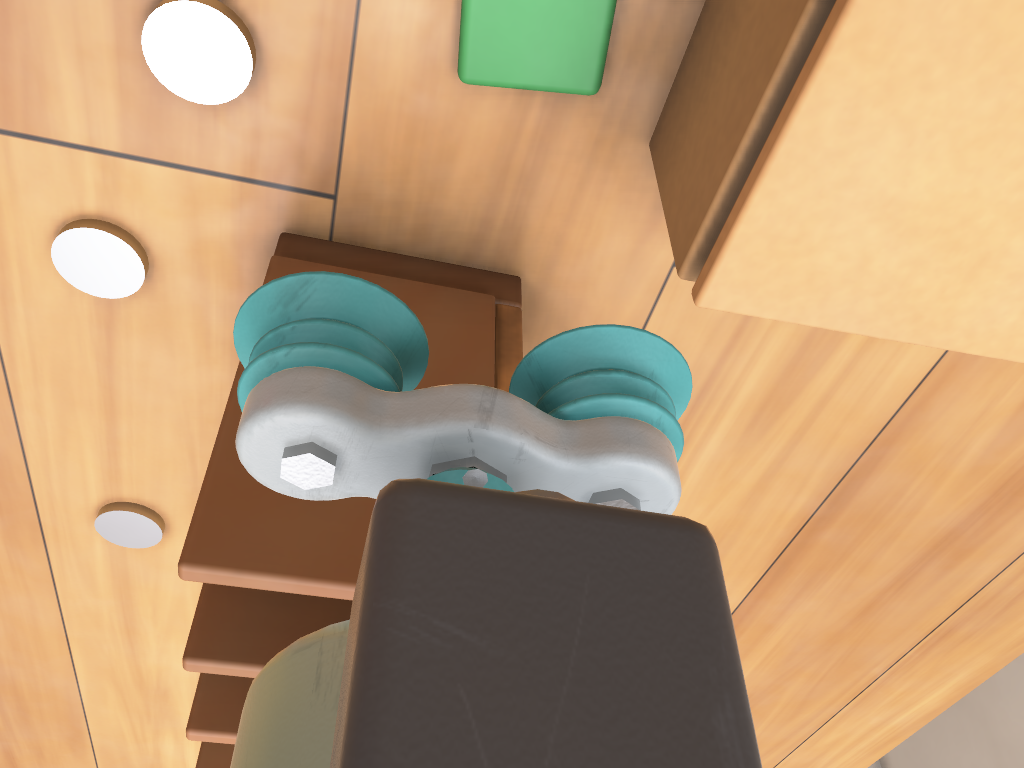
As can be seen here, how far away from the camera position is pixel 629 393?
145 mm

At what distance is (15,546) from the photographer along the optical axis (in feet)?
1.67

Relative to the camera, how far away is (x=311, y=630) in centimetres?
29.3

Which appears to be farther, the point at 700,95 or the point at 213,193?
the point at 213,193

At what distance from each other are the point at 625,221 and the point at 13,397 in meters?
0.30

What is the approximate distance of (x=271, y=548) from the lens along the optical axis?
0.815 ft

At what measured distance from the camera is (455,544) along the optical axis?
0.07 m

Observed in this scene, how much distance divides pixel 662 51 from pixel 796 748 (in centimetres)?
61.9

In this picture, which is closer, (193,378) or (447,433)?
(447,433)

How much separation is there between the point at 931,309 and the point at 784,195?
0.221ft

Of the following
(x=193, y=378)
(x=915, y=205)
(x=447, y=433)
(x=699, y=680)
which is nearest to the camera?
(x=699, y=680)

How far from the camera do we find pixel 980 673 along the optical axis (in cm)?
63.0

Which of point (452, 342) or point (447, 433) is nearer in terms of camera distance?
point (447, 433)

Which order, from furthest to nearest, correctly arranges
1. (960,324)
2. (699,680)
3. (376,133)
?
(376,133) → (960,324) → (699,680)

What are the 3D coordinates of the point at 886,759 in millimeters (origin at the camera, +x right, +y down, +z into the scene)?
(786, 788, 1846)

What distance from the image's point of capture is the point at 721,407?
0.43 m

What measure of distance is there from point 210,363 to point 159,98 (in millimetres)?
132

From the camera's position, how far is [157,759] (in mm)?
731

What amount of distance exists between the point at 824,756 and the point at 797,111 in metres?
0.67

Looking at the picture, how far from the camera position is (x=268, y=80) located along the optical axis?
30.8cm

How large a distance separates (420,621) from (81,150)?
12.57 inches

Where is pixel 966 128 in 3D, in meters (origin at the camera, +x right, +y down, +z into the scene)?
(0.113, -0.064, 0.219)

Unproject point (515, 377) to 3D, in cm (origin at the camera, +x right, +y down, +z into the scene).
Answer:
(0.1, -0.1, 15.5)
